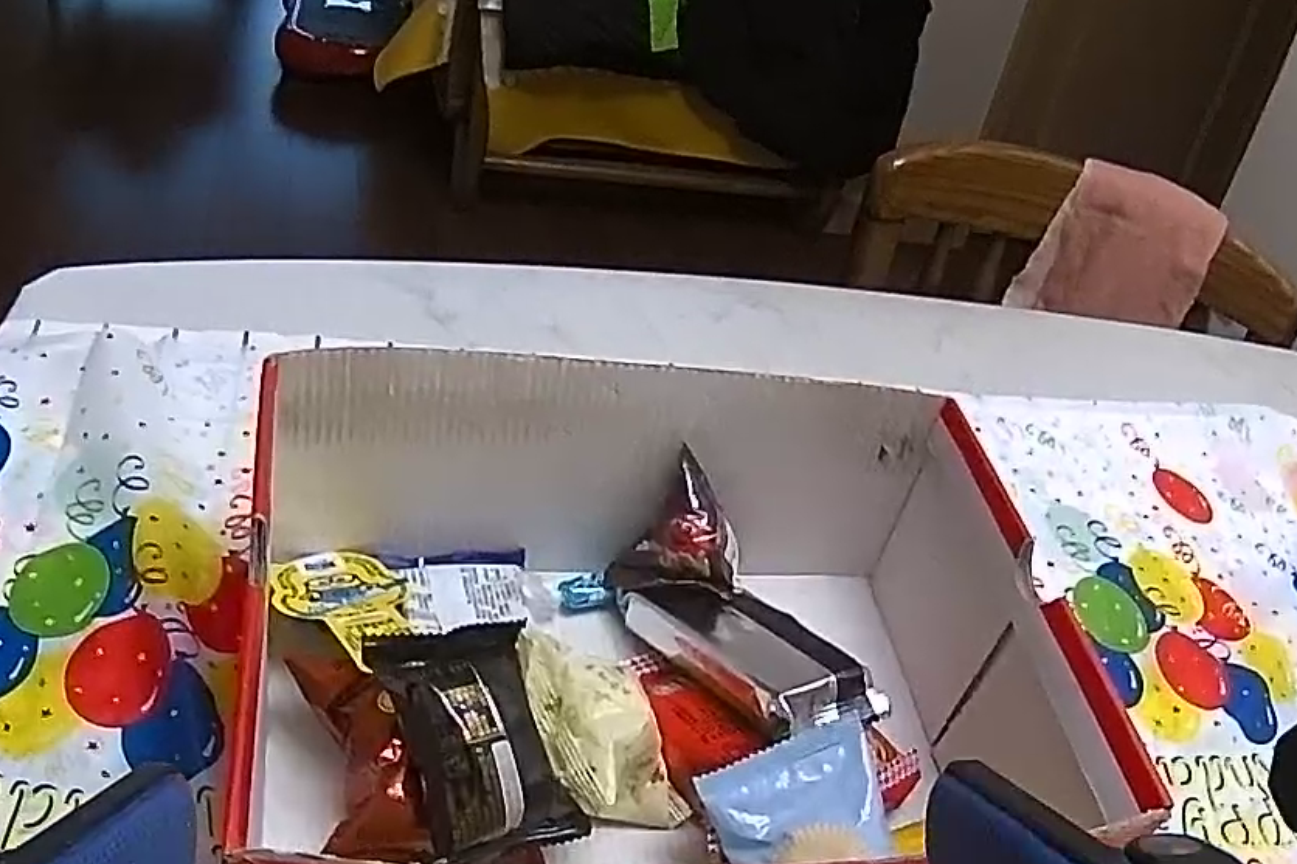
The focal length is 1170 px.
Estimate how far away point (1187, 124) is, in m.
2.456
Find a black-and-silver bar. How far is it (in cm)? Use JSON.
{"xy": [747, 649], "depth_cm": 42.7}
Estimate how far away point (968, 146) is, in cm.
92.7
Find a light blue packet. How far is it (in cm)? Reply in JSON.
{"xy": [802, 799], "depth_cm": 37.8}
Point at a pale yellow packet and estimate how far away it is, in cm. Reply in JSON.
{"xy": [602, 728], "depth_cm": 37.1}
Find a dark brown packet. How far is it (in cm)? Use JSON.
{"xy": [475, 743], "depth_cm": 34.6}
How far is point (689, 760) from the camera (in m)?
0.410
